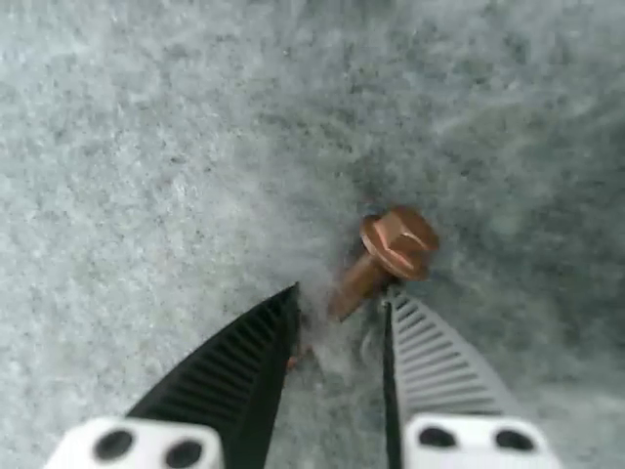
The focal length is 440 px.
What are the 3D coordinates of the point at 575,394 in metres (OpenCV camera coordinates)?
(0.062, 0.038, 0.105)

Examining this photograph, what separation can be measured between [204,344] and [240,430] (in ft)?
0.084

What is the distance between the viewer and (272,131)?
0.099 meters

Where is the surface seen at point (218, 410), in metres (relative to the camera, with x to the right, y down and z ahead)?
(-0.018, 0.034, 0.085)

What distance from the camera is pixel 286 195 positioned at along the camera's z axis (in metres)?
0.104

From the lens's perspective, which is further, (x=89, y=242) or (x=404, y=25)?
(x=89, y=242)

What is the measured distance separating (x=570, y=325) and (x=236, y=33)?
0.321ft

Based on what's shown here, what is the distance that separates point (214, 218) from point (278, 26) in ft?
0.153

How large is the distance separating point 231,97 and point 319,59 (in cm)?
2.2

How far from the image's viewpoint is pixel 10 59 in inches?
4.28

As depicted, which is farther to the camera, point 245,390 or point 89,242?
point 89,242

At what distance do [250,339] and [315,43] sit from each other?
6.7cm

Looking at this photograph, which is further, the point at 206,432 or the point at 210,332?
the point at 210,332

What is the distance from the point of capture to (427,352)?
0.093 meters

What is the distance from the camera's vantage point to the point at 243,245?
0.364 ft

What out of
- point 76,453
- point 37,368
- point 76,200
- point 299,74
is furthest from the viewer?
point 37,368

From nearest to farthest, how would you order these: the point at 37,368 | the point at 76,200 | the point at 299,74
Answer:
the point at 299,74 < the point at 76,200 < the point at 37,368

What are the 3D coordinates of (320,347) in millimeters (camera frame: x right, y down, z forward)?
(2, 30, 117)

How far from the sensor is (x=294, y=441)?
0.129 m

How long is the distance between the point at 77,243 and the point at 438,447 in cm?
10.5

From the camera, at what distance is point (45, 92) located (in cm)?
10.9

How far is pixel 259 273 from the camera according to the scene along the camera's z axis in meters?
0.113

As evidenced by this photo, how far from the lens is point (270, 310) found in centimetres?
11.1
